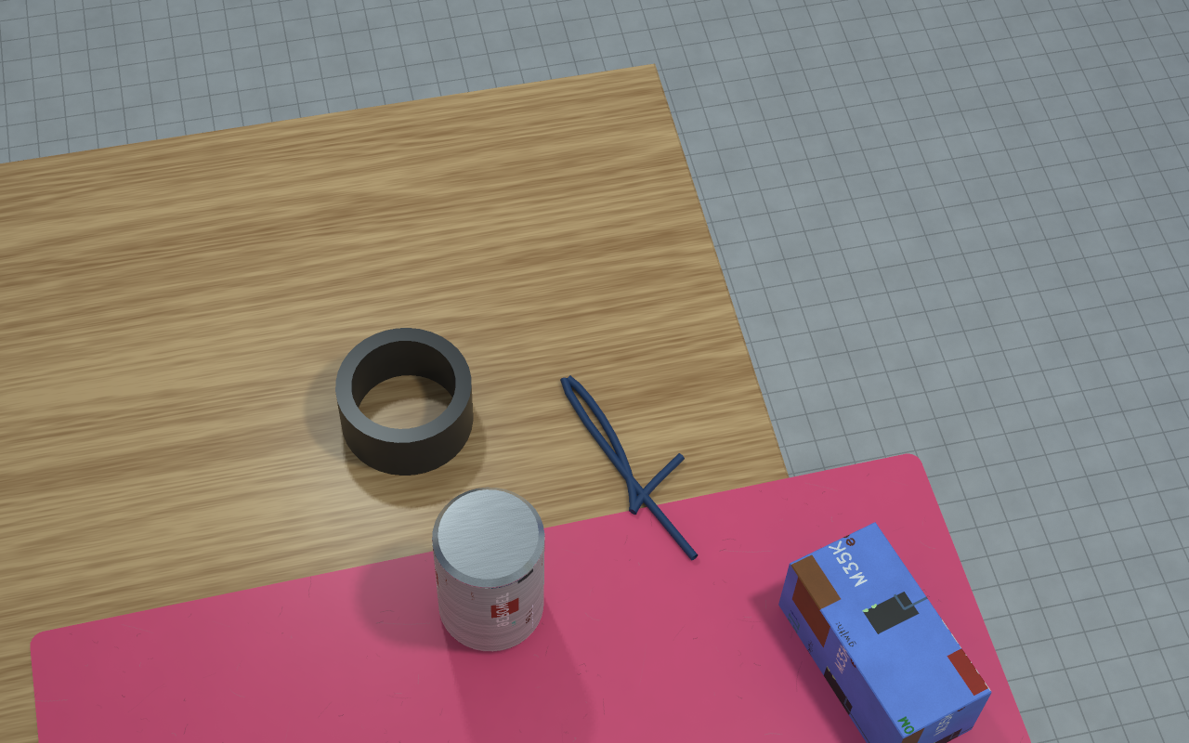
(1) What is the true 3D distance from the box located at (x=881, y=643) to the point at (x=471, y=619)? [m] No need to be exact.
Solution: 0.3m
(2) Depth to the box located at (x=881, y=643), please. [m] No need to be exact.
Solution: 1.2m
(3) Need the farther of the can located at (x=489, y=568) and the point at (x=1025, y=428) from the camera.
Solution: The point at (x=1025, y=428)
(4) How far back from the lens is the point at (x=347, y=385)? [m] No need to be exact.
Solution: 1.3m
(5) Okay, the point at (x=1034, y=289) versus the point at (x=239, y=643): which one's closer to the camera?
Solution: The point at (x=239, y=643)
